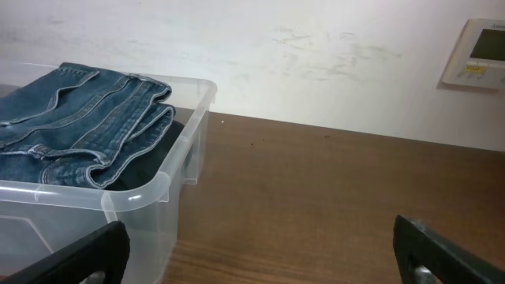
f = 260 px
Q: How far forward must the end effector still travel before its fingertips draw even with the blue garment near (95, 121)?
1: 18.5 centimeters
2: 38.9 centimeters
A: 1: 18.5 centimeters
Q: Teleop check — nudging the hand 7.1 centimeters forward, would it still be short of the dark garment near (140, 170)?
1: Yes
2: No
A: 1: Yes
Q: How much does the wrist need to advance for the fingertips to be even with the container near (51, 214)?
1: 15.4 centimeters
2: 7.1 centimeters
A: 2: 7.1 centimeters
